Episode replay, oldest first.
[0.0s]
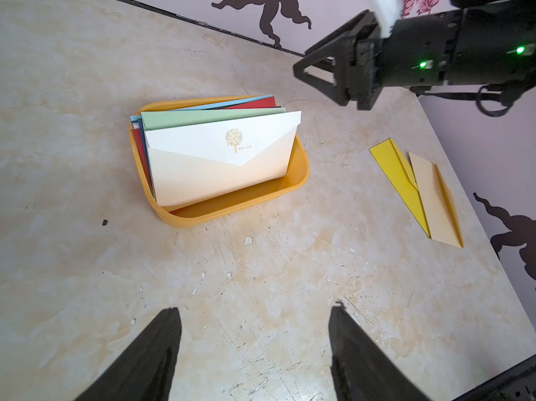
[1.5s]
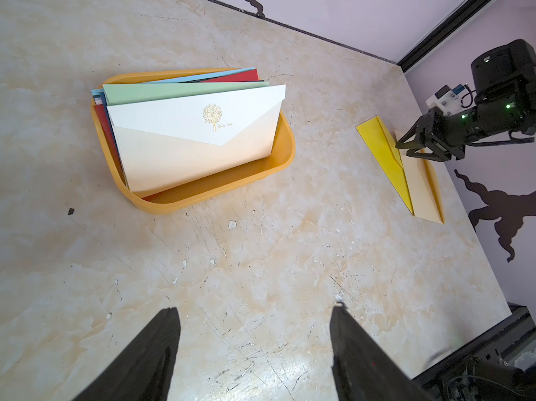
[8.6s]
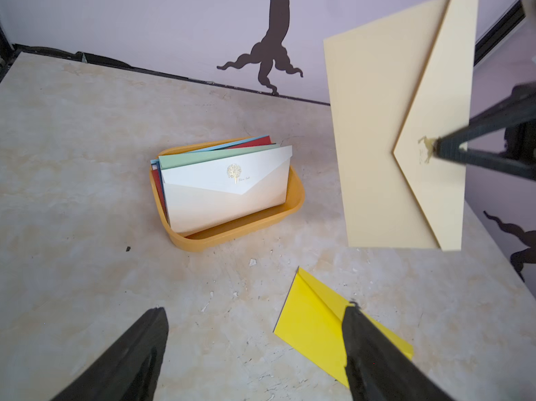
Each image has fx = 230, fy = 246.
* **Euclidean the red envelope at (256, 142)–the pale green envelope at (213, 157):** 9.9 cm.
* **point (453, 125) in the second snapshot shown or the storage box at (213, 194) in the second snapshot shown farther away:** Point (453, 125) in the second snapshot shown.
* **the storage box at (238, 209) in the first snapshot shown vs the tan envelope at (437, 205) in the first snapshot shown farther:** The tan envelope.
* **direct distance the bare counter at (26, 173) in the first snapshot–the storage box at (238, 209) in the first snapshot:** 25.7 cm.
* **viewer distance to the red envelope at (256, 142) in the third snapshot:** 42.0 cm.
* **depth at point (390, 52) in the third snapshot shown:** 19.8 cm.
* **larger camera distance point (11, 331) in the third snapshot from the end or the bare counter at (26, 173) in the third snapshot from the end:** The bare counter at (26, 173) in the third snapshot from the end.
